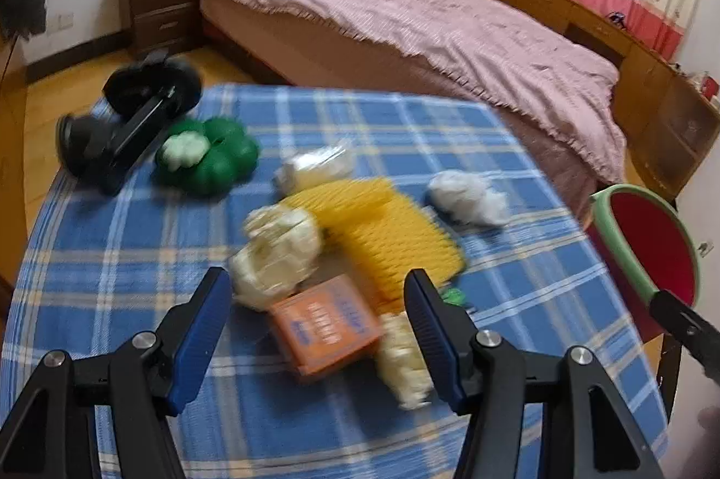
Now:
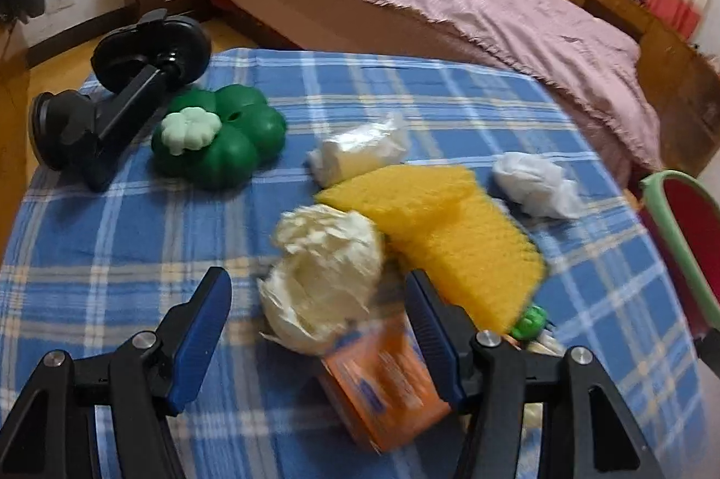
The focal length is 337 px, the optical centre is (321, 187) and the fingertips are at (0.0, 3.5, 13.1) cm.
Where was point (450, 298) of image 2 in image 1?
[369, 273]
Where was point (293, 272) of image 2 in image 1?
[255, 251]
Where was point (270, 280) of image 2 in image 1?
[237, 257]
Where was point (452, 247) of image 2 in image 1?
[374, 237]
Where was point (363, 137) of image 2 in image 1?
[316, 159]
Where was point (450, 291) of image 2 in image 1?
[369, 268]
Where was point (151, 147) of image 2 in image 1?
[153, 162]
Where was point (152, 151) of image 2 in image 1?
[154, 165]
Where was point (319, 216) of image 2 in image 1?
[275, 212]
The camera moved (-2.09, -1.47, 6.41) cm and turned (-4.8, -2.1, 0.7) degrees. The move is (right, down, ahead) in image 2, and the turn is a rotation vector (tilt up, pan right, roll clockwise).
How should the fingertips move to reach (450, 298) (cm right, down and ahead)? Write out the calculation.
Same point in image 1: (369, 273)
Lens distortion: too large to triangulate
Depth ≈ 14.3 cm
Right of the camera ≈ 6.0 cm
Down from the camera ≈ 5.2 cm
Offset = (right, down, depth) - fingertips = (6.0, 5.2, 14.3) - (0.0, 3.5, 13.1) = (6.0, 1.7, 1.2) cm
Would closing now pinch that exact spot? no
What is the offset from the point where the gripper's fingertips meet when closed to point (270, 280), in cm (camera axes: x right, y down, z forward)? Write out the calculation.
Same point in image 1: (237, 257)
Lens distortion: small
Corrected for the turn = (237, 257) rotated by (4.8, 2.1, -0.7) degrees = (252, 228)
Parallax in y = 228 - 280 = -52 px
Pixels from centre = 228 - 187 = 41 px
Depth = (focal length · move down - pixels from centre · move ahead) / parallax = (337 · (-1.47) - 41 · 6.41) / (-52) = (-495.39 - 262.81) / (-52) = -758.2 / (-52) = 14.6 cm
Right of the camera ≈ -2.3 cm
Down from the camera ≈ 4.2 cm
Offset = (right, down, depth) - fingertips = (-2.3, 4.2, 14.6) - (0.0, 3.5, 13.1) = (-2.3, 0.7, 1.5) cm
Would closing now pinch that exact spot? maybe
